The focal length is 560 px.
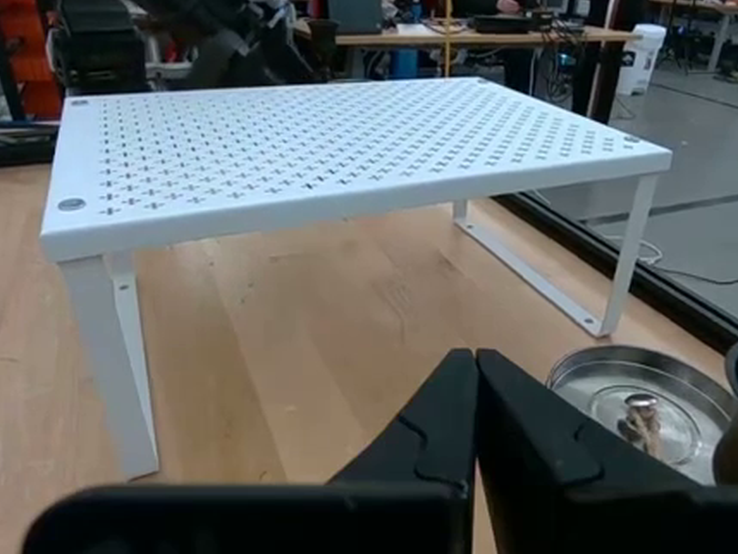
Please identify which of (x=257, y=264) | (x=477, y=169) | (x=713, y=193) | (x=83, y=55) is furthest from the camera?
(x=713, y=193)

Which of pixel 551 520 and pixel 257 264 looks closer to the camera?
pixel 551 520

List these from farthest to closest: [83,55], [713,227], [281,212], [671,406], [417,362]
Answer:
1. [713,227]
2. [83,55]
3. [417,362]
4. [281,212]
5. [671,406]

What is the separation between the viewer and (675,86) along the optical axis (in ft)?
16.828

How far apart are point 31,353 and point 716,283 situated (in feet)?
7.911

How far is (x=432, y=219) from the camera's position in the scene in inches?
23.12

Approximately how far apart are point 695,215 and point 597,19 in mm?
1405

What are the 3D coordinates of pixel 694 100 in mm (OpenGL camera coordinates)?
(2966, 1609, -4825)

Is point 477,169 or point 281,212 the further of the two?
point 477,169

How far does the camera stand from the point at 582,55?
130.11 inches

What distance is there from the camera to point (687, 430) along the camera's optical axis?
8.25 inches

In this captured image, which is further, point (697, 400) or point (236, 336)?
point (236, 336)

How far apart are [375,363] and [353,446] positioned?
76 mm

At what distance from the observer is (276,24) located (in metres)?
0.552

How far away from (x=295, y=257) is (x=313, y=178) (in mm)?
232

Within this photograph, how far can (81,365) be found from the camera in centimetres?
38.8

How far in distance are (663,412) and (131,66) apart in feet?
2.287

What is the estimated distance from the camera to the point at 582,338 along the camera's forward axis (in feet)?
1.313

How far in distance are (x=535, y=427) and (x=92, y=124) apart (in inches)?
14.53

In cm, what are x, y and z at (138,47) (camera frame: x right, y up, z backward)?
(-27.5, 27.6, -68.9)

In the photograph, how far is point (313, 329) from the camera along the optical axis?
41.1 cm

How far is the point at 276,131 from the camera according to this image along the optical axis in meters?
0.353

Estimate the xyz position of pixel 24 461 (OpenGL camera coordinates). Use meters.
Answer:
(-0.186, -0.101, -0.317)
